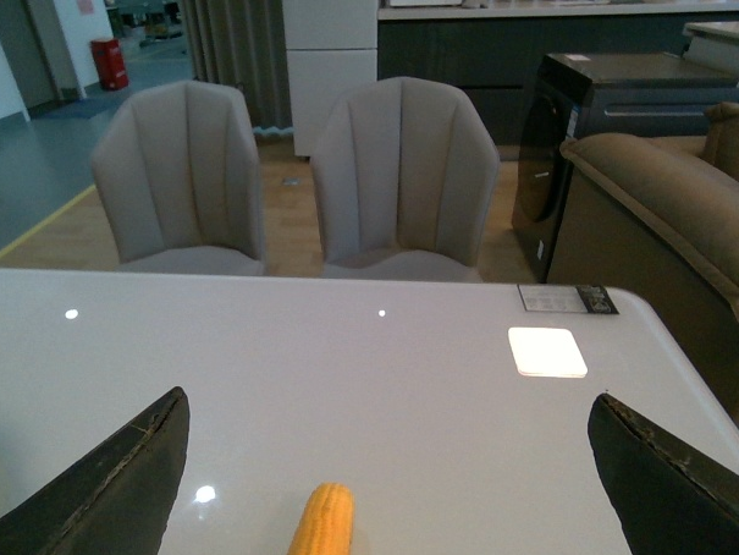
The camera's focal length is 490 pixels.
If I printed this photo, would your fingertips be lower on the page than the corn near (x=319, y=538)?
no
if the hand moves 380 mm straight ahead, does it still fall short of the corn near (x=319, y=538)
no
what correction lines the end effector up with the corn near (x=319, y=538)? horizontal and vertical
31 mm left and 276 mm down
